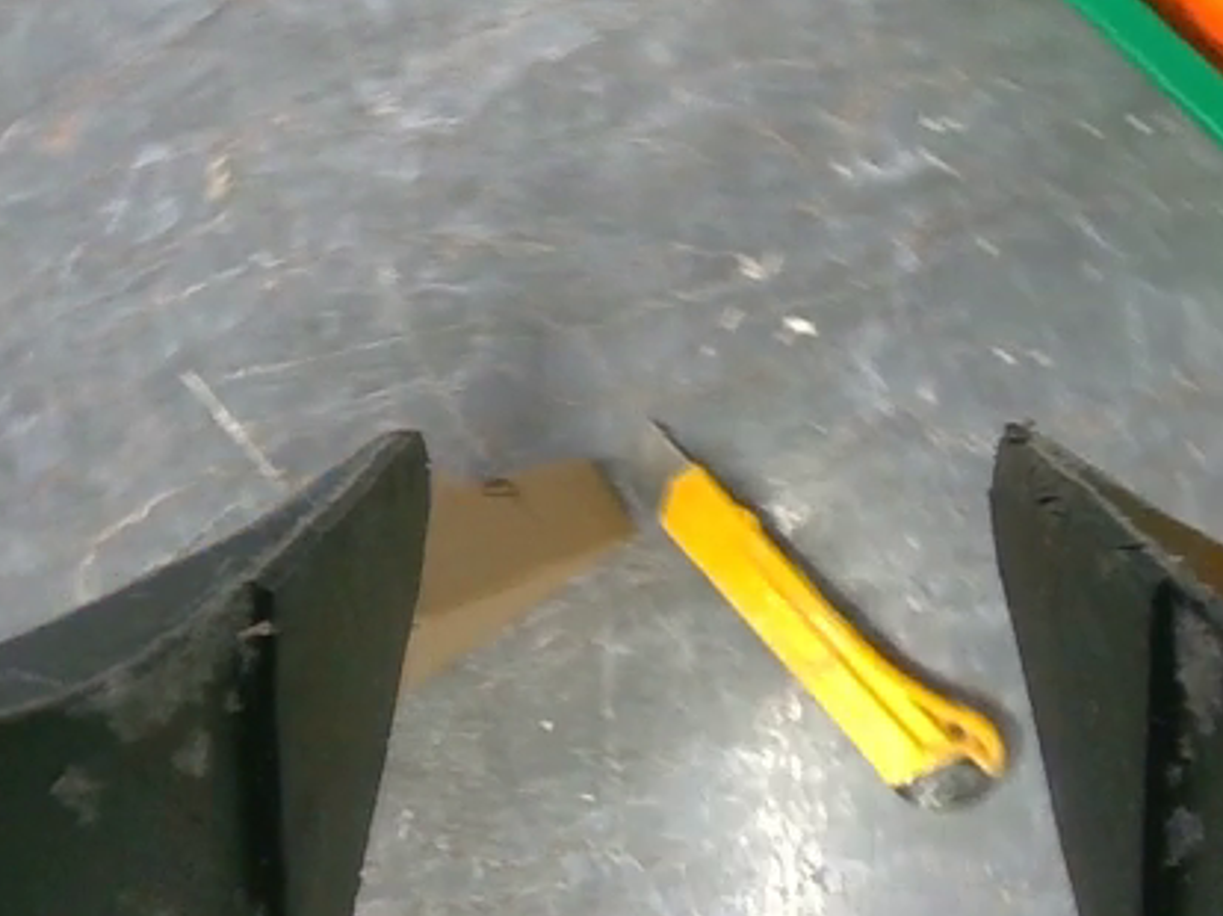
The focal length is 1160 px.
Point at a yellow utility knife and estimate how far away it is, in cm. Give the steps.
Location: (940, 752)
Edge pixels: (658, 501), (983, 790)
Span in the image = sqrt((983 - 658)^2 + (790 - 501)^2) = 435 px
Physical span: about 12.7 cm
Distance from the camera = focal length * physical span / span in the image = 1160 * 12.7 / 435 = 33.9 cm
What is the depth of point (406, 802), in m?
0.40
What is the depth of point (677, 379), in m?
0.38
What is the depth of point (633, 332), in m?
0.39
